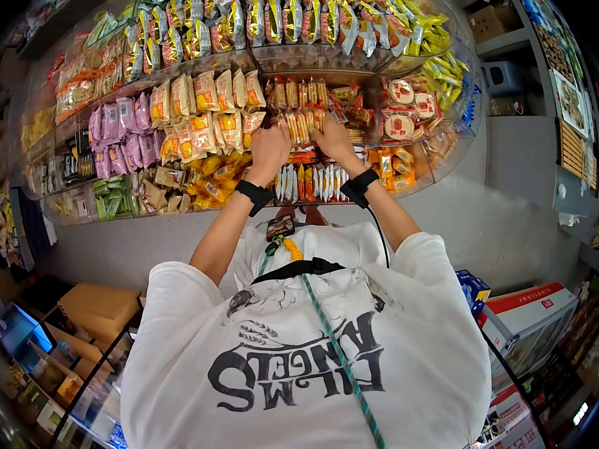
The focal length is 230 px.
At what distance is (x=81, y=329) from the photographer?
4.944 ft

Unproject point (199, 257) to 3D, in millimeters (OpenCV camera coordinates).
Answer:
(-186, 60, 398)

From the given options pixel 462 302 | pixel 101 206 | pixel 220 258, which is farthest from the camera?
pixel 101 206

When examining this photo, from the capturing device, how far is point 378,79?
0.51 meters

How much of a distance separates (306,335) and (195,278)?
0.19 metres

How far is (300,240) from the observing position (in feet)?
1.64

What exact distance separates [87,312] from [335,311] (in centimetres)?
269.2

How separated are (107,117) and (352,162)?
0.62m

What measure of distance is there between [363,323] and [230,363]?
0.16 metres

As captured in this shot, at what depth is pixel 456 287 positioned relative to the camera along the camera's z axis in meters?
0.24

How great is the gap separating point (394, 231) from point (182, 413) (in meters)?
0.45

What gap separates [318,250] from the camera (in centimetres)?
46.0

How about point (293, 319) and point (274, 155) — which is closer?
point (293, 319)

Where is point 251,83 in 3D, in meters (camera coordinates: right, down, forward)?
(-0.108, -0.339, 0.467)

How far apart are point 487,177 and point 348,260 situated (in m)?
2.00

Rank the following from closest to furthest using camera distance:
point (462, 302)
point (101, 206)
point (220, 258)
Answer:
1. point (462, 302)
2. point (220, 258)
3. point (101, 206)

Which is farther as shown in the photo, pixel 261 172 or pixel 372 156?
pixel 372 156

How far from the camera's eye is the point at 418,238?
363 mm

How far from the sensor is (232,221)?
16.28 inches

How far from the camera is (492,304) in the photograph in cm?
143.3

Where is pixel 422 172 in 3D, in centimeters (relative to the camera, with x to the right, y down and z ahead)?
(53.3, -23.2, 88.5)

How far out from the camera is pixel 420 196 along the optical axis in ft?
5.10
